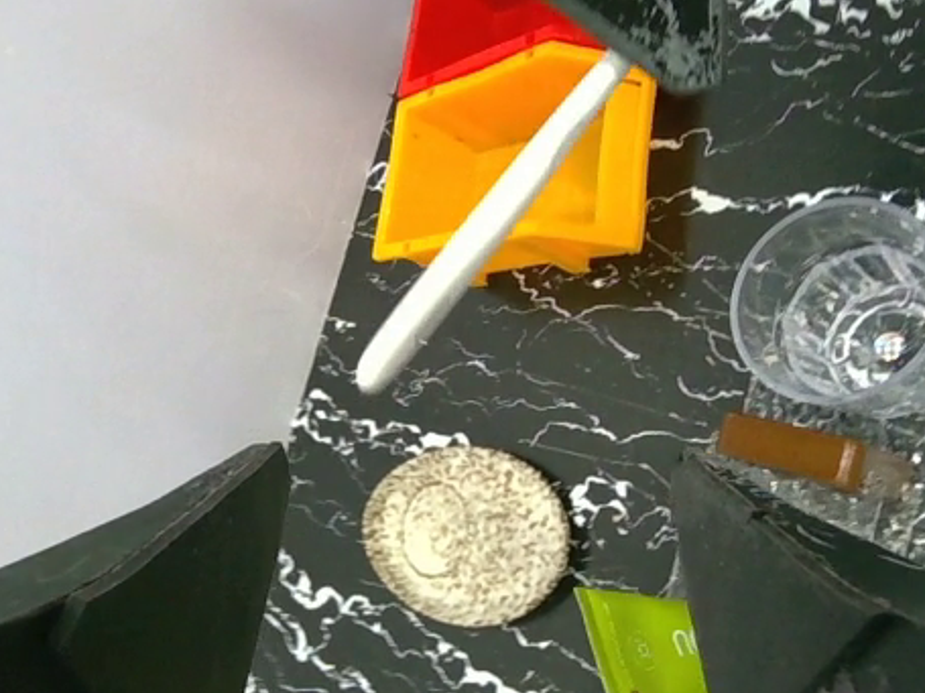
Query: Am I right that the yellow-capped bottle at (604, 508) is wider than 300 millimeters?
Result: No yellow-capped bottle visible
Query: Would you mind estimating how wide the round dish at (466, 537) is? In millimeters, please.
Result: Roughly 117 millimeters
